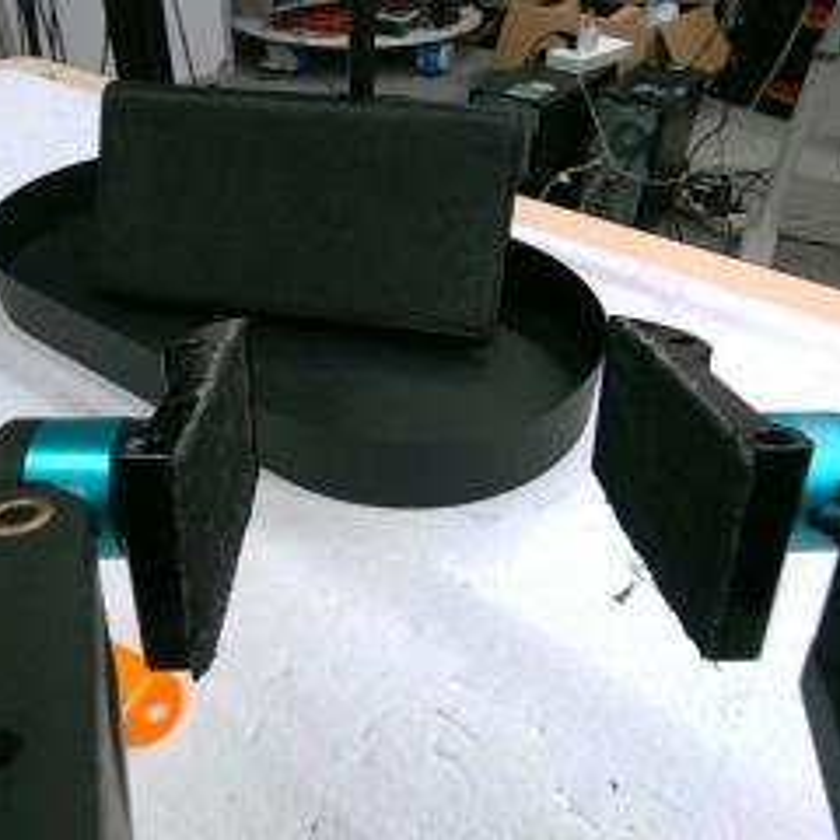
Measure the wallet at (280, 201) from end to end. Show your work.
Actual span: about 18.3 cm
Edge pixels: (98, 183), (509, 225)
Span in the image = sqrt((509 - 98)^2 + (225 - 183)^2) = 413 px
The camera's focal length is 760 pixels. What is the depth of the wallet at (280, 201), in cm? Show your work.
Distance = focal length * actual span / span in the image = 760 * 18.3 / 413 = 33.7 cm
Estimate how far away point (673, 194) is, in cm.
175.9
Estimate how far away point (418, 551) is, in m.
0.241
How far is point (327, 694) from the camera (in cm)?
20.3
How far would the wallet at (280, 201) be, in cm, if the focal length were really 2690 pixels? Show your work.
Distance = focal length * actual span / span in the image = 2690 * 18.3 / 413 = 119.2 cm
